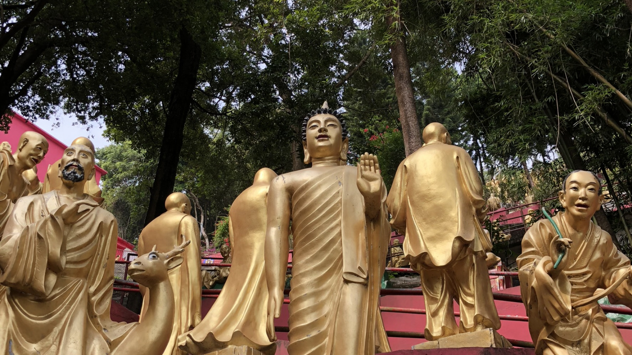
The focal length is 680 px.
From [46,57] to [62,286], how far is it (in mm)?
6924

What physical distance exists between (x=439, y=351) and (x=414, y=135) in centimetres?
456

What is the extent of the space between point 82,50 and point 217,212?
1302 cm

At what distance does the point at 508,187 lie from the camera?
1128 cm

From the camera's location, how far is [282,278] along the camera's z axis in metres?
4.47

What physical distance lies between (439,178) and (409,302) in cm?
403

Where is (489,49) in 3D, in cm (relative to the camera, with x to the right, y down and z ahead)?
(218, -161, 854)

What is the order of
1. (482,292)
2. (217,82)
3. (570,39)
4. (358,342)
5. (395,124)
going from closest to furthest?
(358,342) → (482,292) → (570,39) → (217,82) → (395,124)

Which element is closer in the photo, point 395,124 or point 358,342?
point 358,342

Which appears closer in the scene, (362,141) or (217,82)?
(217,82)

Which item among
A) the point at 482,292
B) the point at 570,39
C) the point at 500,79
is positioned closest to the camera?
the point at 482,292

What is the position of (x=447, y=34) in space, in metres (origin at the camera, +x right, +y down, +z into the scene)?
(1.88, -2.05, 9.74)

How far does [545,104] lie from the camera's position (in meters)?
9.05

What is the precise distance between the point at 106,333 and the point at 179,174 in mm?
11037

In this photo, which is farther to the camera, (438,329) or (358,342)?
(438,329)

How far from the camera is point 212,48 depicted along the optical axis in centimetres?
1066

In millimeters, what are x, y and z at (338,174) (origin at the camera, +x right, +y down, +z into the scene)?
(157, -22, 4750)

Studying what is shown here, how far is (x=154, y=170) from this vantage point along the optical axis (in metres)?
14.6

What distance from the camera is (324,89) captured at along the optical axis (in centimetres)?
1137

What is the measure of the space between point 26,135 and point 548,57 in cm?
599

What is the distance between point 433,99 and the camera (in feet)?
68.2

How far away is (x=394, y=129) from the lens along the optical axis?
55.1ft

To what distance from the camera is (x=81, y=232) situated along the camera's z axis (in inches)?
196
